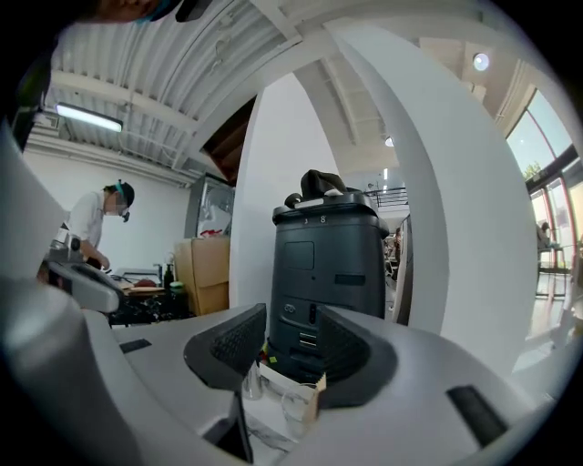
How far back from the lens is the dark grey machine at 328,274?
20.8 inches

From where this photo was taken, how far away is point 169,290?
23.5 inches

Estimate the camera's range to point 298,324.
22.0 inches

